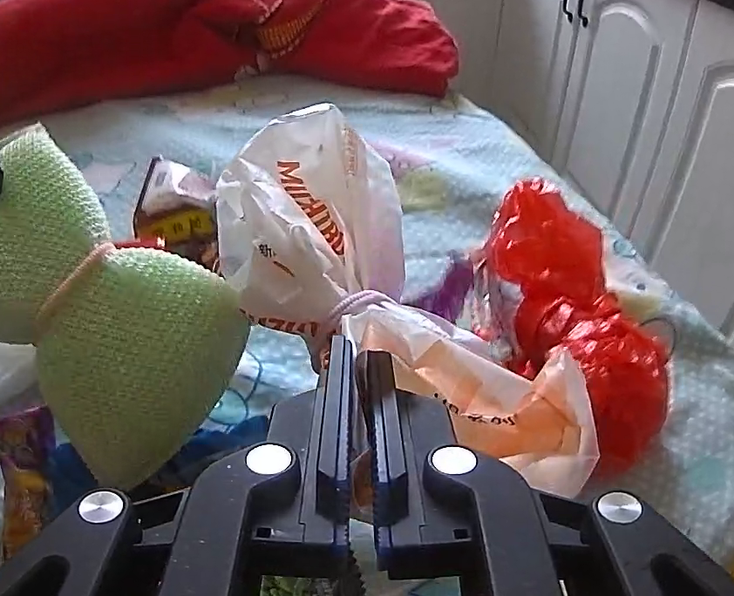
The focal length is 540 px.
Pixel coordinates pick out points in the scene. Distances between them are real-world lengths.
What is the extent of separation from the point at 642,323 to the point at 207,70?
43.6 centimetres

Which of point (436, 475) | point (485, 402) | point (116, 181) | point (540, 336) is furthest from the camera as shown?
point (116, 181)

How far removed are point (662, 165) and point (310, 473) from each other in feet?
3.034

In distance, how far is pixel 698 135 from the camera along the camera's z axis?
69.8 cm

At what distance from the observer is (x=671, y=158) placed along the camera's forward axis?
781mm

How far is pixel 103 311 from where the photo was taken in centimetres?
15.2

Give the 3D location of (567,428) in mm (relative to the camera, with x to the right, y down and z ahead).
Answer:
(42, 29, 106)

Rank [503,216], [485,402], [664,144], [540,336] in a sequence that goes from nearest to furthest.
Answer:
1. [485,402]
2. [540,336]
3. [503,216]
4. [664,144]

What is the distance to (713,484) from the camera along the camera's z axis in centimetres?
19.3

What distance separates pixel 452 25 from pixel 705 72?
3.003 ft

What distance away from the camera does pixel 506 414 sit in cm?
10.7

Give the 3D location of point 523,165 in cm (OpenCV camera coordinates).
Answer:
(11.9, -9.8, 38.5)

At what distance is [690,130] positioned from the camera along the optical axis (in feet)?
2.355

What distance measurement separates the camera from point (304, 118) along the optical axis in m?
0.192

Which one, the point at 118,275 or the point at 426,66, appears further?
the point at 426,66

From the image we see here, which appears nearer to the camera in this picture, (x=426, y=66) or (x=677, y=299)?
(x=677, y=299)

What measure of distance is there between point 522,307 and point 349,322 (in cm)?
11.9

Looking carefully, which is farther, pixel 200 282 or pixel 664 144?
pixel 664 144

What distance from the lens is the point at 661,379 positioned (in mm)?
192

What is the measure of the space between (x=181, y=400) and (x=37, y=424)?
0.224ft

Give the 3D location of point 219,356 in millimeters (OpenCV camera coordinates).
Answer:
(-47, 20, 166)

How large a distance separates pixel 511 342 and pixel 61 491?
19.0cm

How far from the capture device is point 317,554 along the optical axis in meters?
0.071
